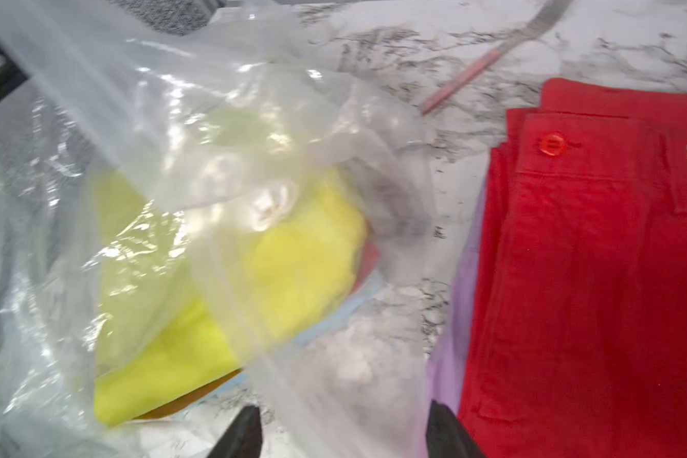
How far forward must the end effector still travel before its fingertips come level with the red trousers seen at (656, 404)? Approximately 65 millimeters
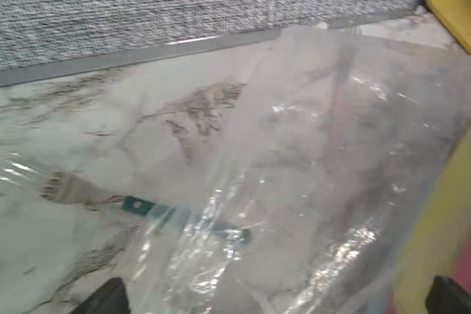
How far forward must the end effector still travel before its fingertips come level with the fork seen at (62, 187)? Approximately 150 millimeters
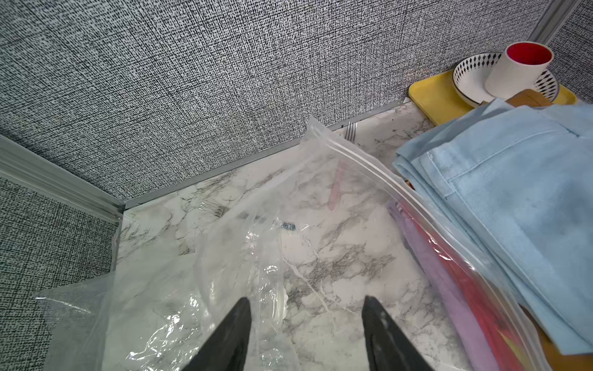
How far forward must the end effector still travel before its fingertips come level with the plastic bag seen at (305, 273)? Approximately 207 millimeters
